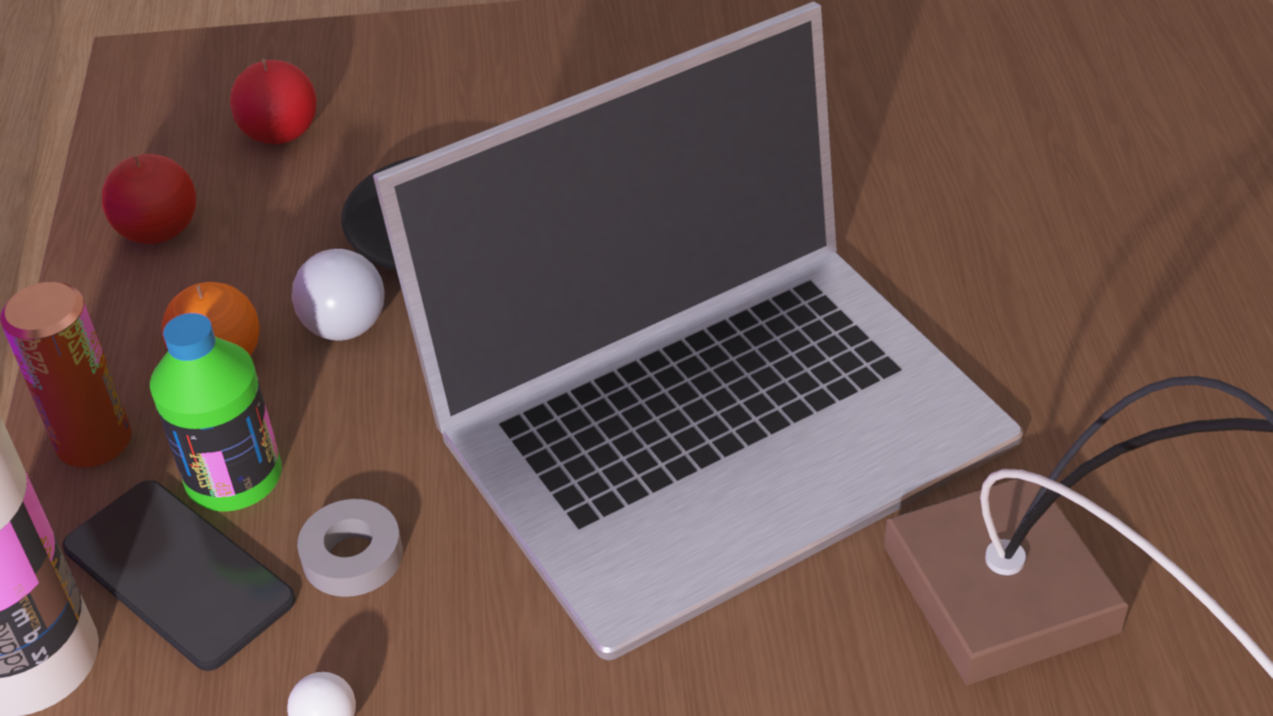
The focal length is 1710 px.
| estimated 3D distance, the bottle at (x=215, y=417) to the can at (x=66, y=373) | 4.4 inches |
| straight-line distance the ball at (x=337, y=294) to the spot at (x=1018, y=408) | 19.2 inches |
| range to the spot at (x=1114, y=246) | 51.4 inches |
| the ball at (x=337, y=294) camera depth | 48.0 inches |
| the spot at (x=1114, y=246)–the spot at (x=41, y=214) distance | 62.6 inches |
